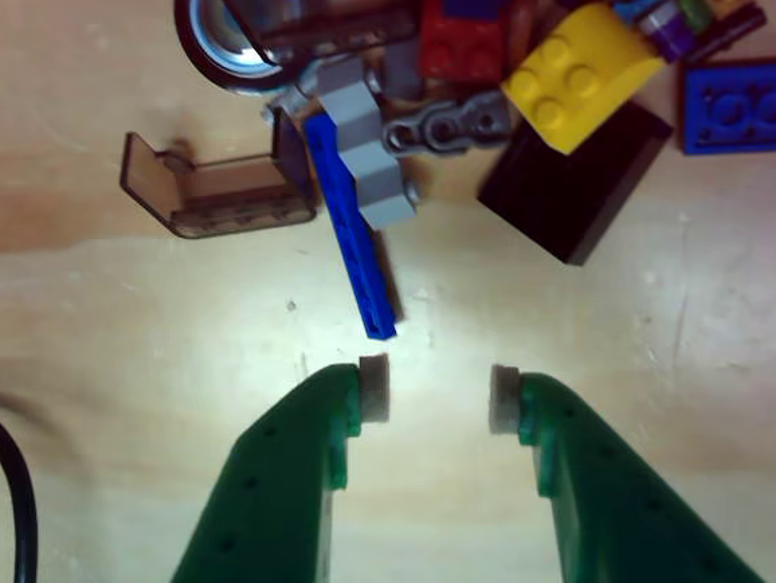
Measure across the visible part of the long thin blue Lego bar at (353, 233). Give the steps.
Real size: about 7.7 cm
Endpoints: (317, 113), (386, 339)
Size in pixels = sqrt((386 - 317)^2 + (339 - 113)^2) = 236 px
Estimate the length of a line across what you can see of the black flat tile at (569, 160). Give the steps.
Real size: about 3.9 cm
Endpoints: (518, 126), (626, 200)
Size in pixels = sqrt((626 - 518)^2 + (200 - 126)^2) = 131 px
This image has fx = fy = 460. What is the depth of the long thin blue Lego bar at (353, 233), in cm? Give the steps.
Distance from the camera = focal length * real size / size in pixels = 460 * 7.7 / 236 = 15.0 cm
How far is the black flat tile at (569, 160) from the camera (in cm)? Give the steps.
Distance from the camera = focal length * real size / size in pixels = 460 * 3.9 / 131 = 13.7 cm
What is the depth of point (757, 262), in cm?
14.5
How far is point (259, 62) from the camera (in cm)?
13.8
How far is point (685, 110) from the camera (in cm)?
13.4
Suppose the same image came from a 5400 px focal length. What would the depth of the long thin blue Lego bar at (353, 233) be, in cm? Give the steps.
Distance from the camera = focal length * real size / size in pixels = 5400 * 7.7 / 236 = 176.2 cm
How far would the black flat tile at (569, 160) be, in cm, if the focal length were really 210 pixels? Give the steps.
Distance from the camera = focal length * real size / size in pixels = 210 * 3.9 / 131 = 6.3 cm
